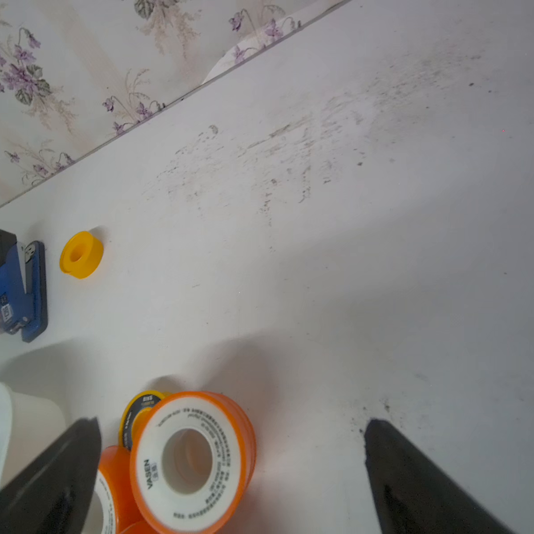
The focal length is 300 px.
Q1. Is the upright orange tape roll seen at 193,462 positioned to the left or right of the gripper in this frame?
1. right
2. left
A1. 2

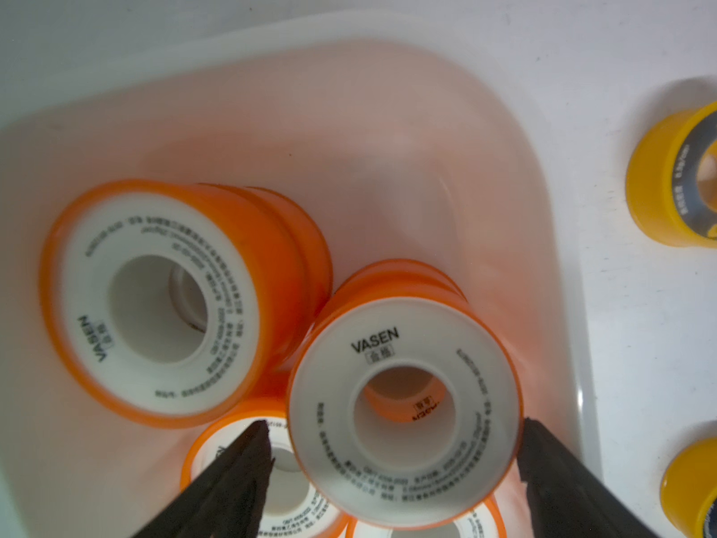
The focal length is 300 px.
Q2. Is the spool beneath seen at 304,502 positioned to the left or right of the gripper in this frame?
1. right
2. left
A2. 2

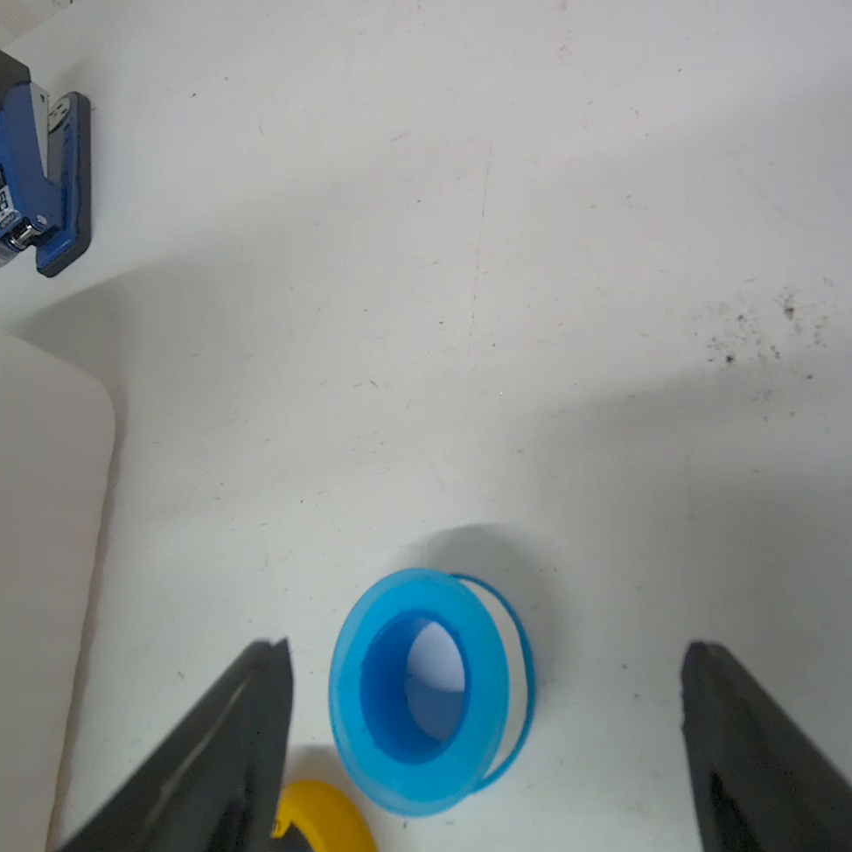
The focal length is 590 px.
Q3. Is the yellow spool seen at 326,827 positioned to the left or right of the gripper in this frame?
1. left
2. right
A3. 1

